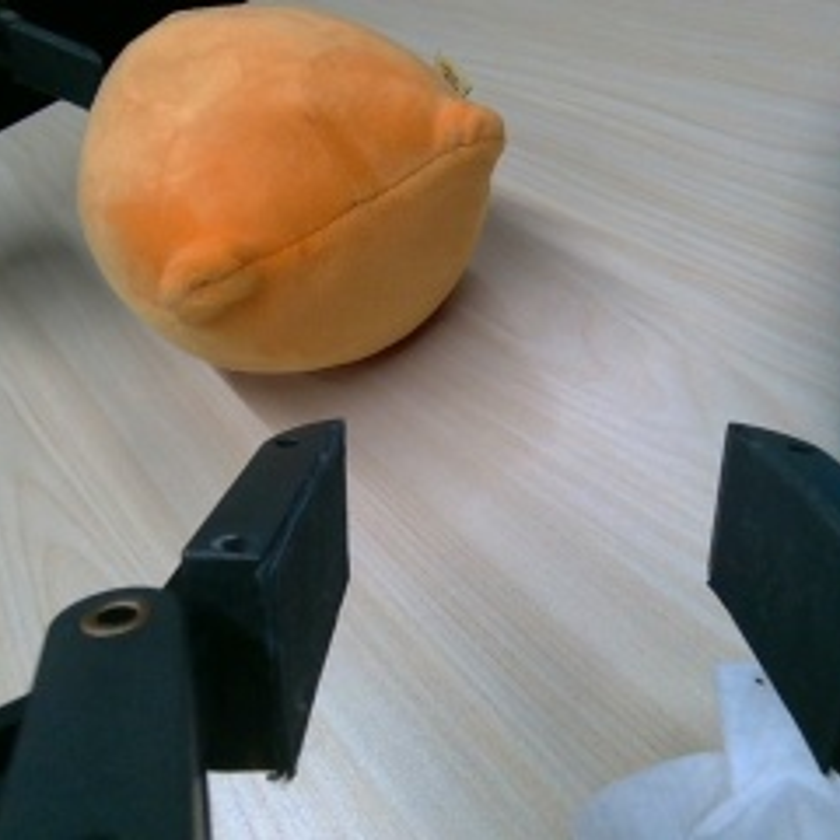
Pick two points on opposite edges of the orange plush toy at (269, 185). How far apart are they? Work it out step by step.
Actual span ≈ 11.8 cm
Endpoints: (99, 100), (456, 279)
Apparent span = √((456 − 99)² + (279 − 100)²) = 399 px
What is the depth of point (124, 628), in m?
0.065
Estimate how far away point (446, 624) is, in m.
0.195
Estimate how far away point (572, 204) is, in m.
0.303
